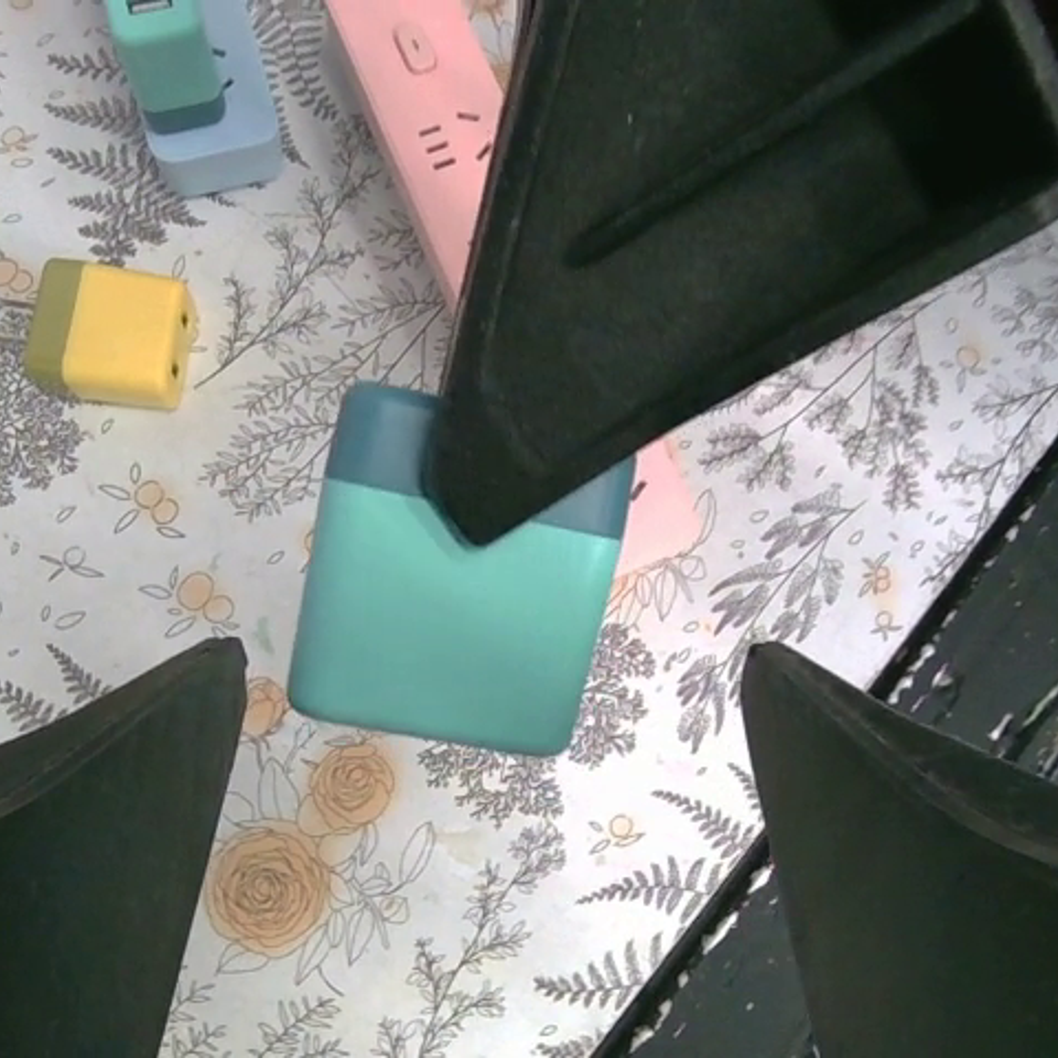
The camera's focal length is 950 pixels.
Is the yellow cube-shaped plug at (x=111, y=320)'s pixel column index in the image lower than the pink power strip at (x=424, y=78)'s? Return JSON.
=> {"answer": "yes"}
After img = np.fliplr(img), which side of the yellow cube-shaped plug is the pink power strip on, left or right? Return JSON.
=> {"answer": "left"}
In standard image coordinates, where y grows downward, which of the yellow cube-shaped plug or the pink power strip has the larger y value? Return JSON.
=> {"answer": "the yellow cube-shaped plug"}
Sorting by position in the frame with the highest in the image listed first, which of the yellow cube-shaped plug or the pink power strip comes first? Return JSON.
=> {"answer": "the pink power strip"}
